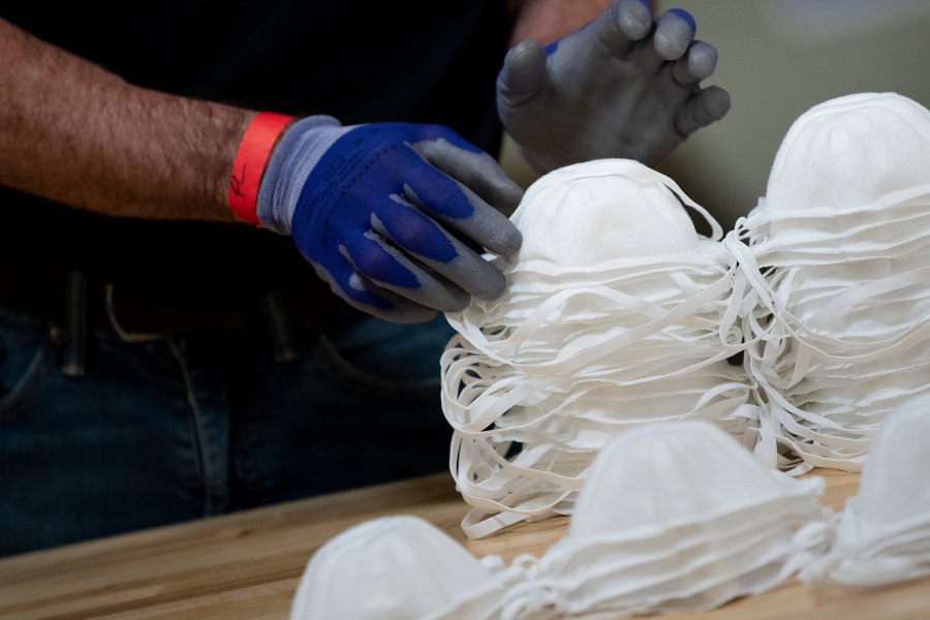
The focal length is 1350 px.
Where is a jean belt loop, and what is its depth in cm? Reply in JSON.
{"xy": [74, 324], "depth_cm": 100.8}
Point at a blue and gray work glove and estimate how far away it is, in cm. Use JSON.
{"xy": [392, 213], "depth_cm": 75.2}
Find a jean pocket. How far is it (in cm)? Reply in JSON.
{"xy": [365, 376], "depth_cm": 105.9}
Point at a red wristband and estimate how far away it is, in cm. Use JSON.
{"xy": [253, 162], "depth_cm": 85.5}
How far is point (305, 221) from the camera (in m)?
0.809
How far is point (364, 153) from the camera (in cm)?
78.1
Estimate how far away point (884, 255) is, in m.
0.648
